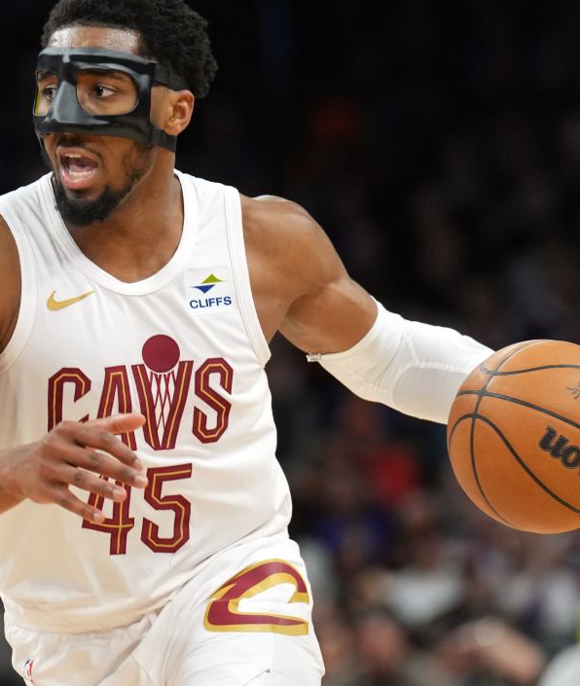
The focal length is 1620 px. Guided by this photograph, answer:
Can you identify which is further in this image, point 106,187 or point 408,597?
point 408,597

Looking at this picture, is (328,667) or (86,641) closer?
(86,641)

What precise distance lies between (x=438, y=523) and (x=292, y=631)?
17.8ft

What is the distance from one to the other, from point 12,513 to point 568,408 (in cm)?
140

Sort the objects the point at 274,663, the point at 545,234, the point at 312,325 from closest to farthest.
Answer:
1. the point at 274,663
2. the point at 312,325
3. the point at 545,234

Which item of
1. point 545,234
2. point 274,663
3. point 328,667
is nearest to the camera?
point 274,663

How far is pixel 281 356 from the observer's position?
10.4 metres

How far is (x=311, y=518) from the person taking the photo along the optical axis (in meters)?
9.61

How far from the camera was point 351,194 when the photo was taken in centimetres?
1142

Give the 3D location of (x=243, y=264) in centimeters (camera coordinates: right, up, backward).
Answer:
(-12, 20, -413)

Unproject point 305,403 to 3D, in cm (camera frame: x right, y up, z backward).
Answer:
(9, -38, -1018)

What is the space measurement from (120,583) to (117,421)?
0.79m

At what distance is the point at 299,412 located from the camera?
10.1 meters

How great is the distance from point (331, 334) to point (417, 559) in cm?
472

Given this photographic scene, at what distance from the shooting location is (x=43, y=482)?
3.18m

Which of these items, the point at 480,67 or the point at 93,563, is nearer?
the point at 93,563

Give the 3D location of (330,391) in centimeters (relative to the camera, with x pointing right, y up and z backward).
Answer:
(26, -32, -1055)

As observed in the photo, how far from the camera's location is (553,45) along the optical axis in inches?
471

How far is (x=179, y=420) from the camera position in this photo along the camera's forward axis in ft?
12.9

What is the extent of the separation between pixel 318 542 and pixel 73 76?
580 centimetres

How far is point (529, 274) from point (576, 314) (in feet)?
1.86

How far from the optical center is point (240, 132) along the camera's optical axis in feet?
39.6

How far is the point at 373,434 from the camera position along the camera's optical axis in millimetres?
9954
